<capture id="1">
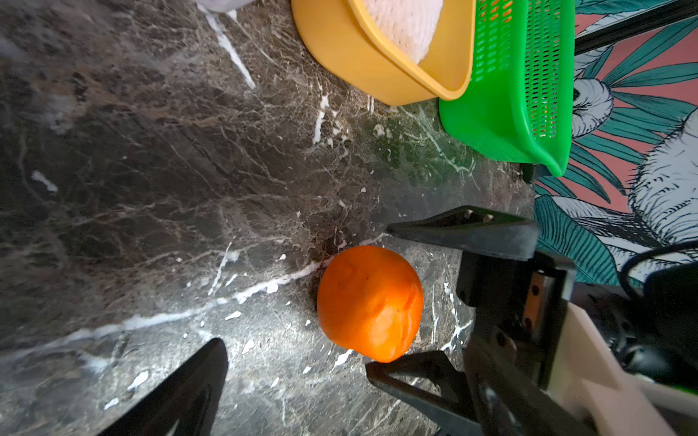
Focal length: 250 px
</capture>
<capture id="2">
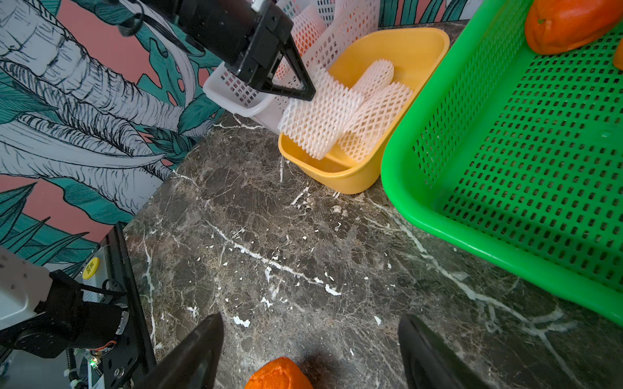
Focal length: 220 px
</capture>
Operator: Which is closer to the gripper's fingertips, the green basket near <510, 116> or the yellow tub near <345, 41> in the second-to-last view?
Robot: the yellow tub
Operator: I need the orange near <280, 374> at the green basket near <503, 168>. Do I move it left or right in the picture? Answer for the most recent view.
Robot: right
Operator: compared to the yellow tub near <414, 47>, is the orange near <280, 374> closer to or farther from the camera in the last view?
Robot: closer
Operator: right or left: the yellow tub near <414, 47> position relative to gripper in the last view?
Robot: right
